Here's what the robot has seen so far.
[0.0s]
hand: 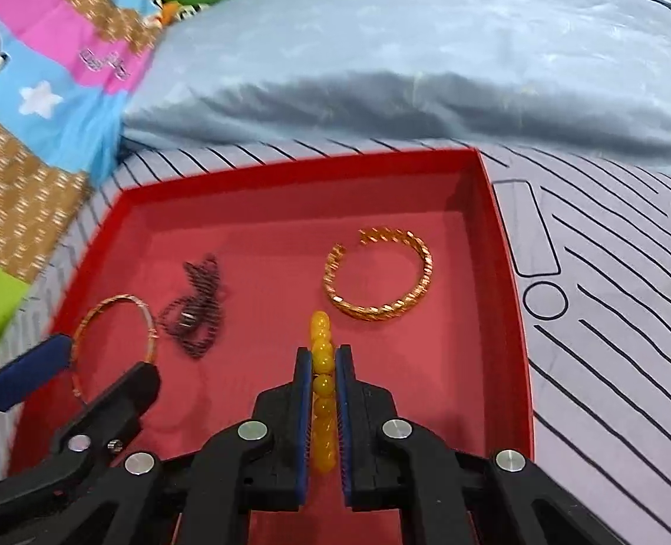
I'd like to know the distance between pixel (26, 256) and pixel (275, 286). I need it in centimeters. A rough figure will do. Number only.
32
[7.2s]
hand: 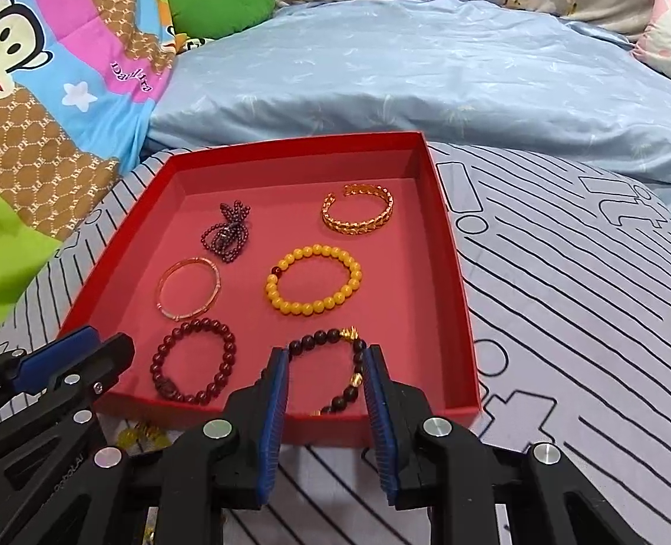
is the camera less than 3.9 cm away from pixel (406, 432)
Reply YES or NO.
NO
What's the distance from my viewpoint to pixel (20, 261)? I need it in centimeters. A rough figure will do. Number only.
31
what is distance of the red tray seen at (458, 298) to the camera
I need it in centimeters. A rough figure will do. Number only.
18
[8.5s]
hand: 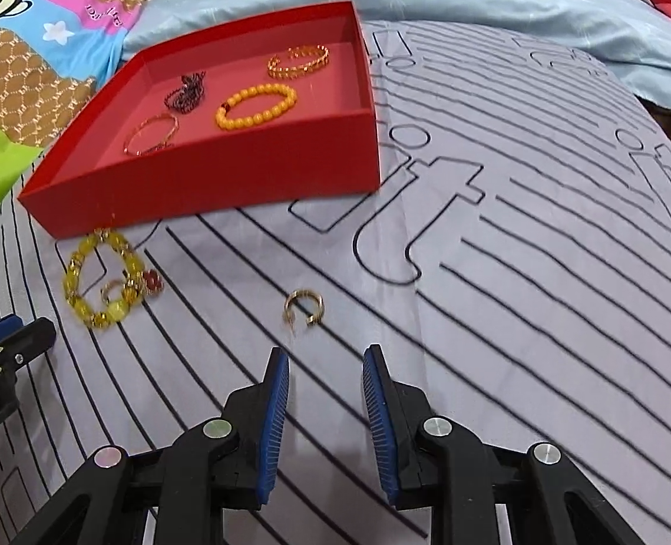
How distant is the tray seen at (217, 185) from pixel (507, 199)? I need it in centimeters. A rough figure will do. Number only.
15
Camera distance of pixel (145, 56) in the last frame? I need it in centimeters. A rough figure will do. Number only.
31
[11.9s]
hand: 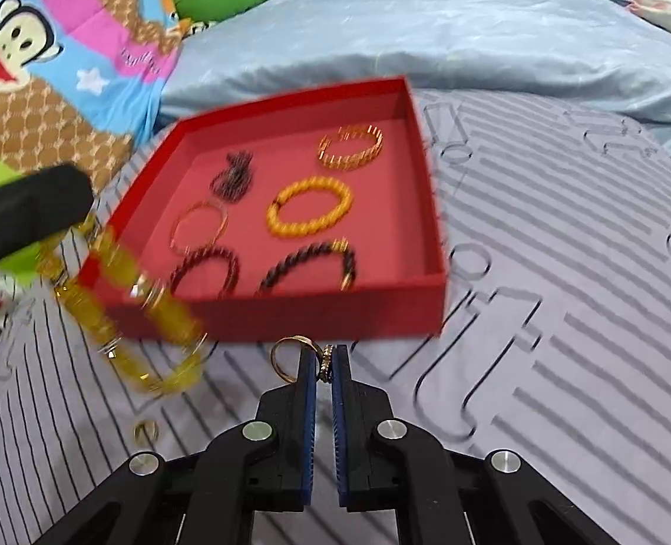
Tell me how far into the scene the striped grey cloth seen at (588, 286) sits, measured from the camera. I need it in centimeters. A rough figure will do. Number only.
18
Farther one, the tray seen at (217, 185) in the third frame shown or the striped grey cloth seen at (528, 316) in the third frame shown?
tray
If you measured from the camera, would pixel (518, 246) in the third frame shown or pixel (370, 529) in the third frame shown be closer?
pixel (370, 529) in the third frame shown
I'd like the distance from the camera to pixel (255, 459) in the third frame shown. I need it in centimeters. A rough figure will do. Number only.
7
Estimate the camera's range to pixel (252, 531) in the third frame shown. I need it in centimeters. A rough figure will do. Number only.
11
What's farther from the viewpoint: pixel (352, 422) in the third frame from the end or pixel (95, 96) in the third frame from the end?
pixel (95, 96) in the third frame from the end
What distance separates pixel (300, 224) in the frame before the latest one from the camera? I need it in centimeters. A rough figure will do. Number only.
19
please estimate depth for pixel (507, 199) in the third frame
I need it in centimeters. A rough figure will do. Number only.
18
